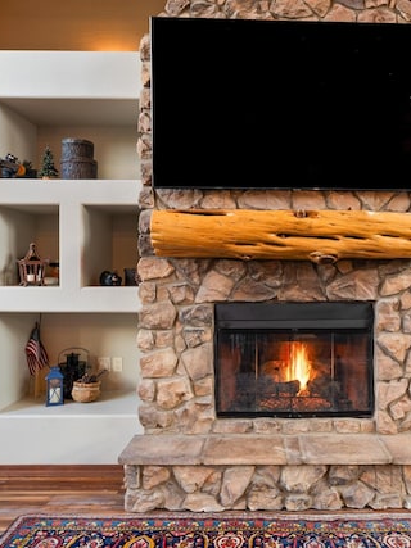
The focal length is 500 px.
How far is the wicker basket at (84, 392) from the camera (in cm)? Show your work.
Edge pixels: (71, 392), (100, 392)
Actual span ≈ 20.5 cm
Span in the image = 100 - 71 = 29 px
Depth = focal length · actual span / span in the image = 500 · 20.5 / 29 = 353.4 cm
